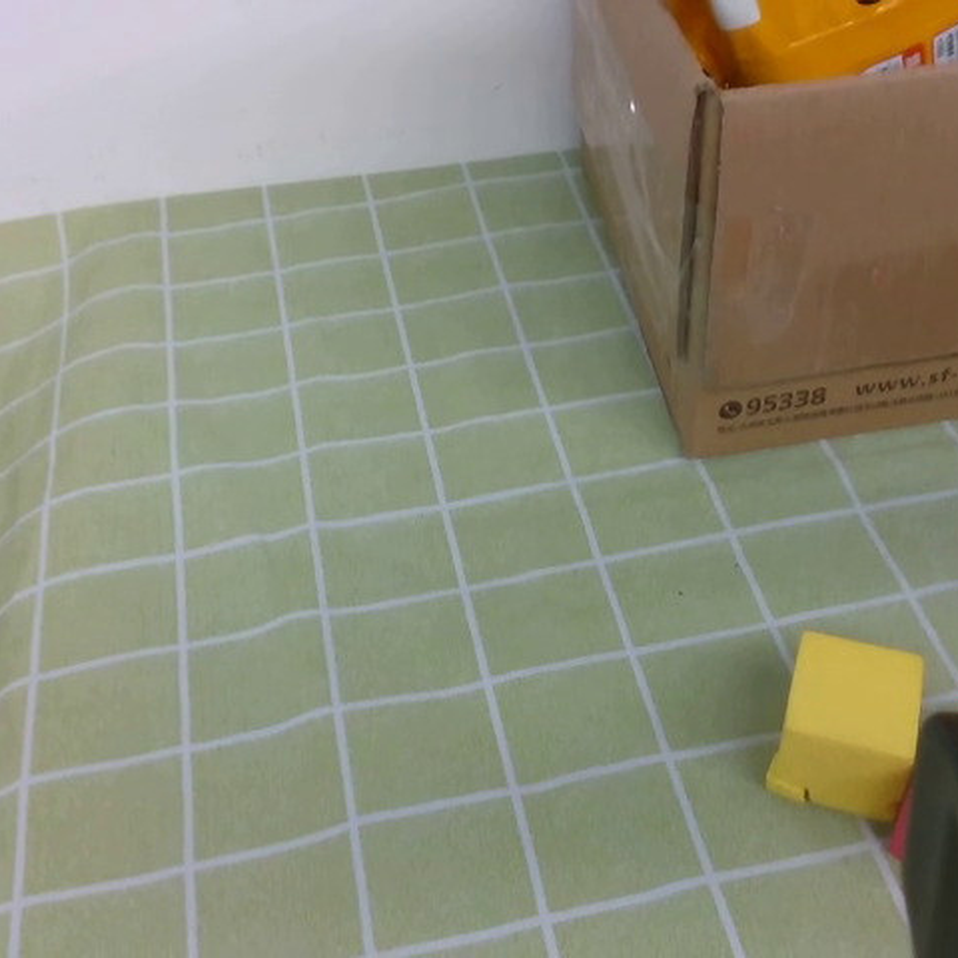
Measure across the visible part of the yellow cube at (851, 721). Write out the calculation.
Real size ≈ 5.1 cm
Opposite edges: (830, 808), (870, 645)
Apparent size = √((870 − 830)² + (808 − 645)²) = 168 px
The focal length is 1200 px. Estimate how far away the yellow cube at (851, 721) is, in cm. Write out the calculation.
Depth = focal length × real size ÷ apparent size = 1200 × 5.1 ÷ 168 = 36.4 cm
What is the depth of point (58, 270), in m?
0.589
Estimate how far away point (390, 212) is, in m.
0.608
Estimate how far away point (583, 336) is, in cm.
53.7
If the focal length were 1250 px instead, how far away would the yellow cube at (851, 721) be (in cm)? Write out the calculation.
Depth = focal length × real size ÷ apparent size = 1250 × 5.1 ÷ 168 = 37.9 cm
